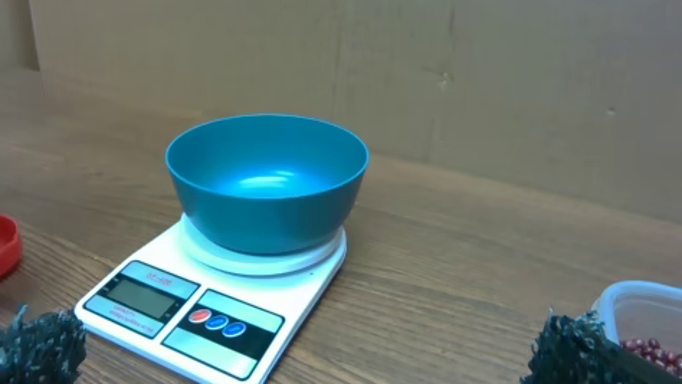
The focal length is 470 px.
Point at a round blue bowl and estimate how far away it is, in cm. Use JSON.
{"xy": [266, 168], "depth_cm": 46.8}
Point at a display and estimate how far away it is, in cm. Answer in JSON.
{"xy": [135, 296], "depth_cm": 34.5}
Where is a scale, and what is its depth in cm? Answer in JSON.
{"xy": [199, 305], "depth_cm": 33.8}
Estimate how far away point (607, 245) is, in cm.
47.9
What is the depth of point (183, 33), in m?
0.76
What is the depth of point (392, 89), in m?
0.63
